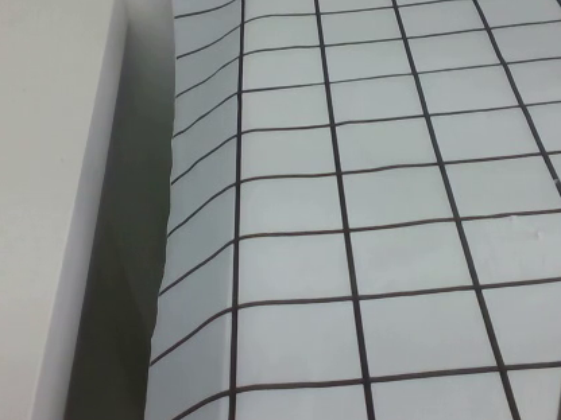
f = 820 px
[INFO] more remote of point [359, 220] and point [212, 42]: point [212, 42]
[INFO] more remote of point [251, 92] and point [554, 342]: point [251, 92]
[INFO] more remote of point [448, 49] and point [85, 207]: point [448, 49]
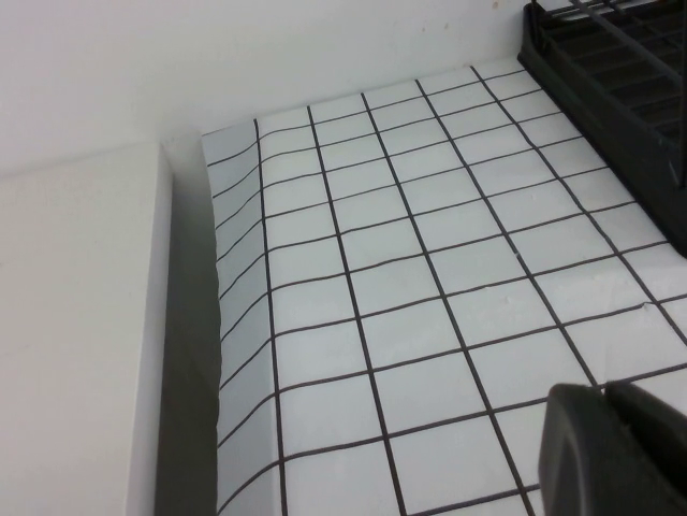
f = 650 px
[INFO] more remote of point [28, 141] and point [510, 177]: point [28, 141]
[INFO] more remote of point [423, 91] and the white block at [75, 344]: point [423, 91]
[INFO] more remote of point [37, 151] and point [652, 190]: point [37, 151]
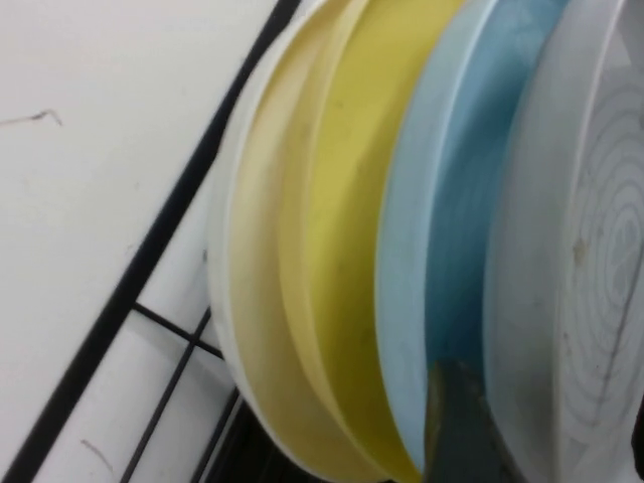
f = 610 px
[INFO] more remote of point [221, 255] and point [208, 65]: point [208, 65]
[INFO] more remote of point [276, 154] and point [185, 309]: point [185, 309]
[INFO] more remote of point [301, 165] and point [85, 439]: point [85, 439]
